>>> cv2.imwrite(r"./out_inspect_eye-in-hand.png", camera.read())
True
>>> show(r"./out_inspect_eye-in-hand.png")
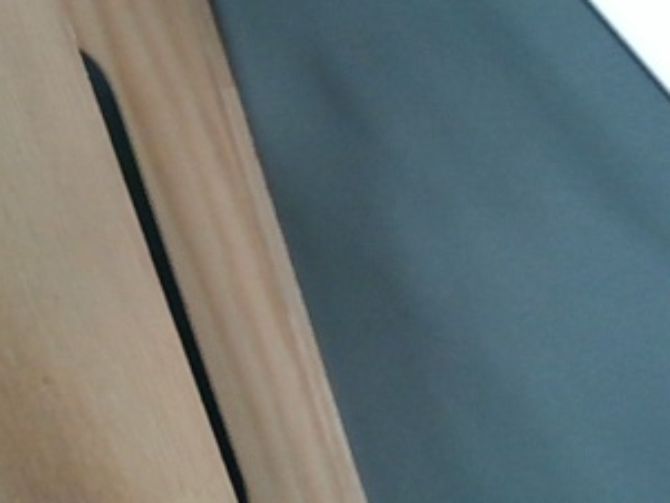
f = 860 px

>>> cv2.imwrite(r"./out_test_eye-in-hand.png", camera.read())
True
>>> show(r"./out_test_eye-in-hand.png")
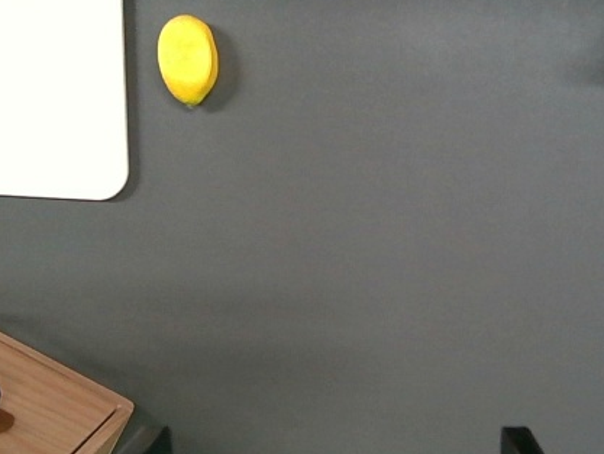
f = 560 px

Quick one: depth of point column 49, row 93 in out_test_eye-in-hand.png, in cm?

Around 62.7 centimeters.

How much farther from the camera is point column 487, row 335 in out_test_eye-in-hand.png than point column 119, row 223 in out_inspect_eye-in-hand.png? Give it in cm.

41.7 centimeters.

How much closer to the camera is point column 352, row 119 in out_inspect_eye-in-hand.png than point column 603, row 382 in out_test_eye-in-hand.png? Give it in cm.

25.9 centimeters.

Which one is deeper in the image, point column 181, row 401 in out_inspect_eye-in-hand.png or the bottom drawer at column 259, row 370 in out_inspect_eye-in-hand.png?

The bottom drawer at column 259, row 370 in out_inspect_eye-in-hand.png.

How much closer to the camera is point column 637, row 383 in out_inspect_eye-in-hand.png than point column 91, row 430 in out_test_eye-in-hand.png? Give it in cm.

26.9 centimeters.

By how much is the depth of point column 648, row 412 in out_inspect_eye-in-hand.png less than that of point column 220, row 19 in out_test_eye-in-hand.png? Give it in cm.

25.5 centimeters.

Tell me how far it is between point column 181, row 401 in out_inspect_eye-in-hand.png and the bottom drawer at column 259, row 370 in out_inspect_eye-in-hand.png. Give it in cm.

Around 13.8 centimeters.

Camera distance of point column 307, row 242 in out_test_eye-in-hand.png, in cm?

Around 62.4 centimeters.

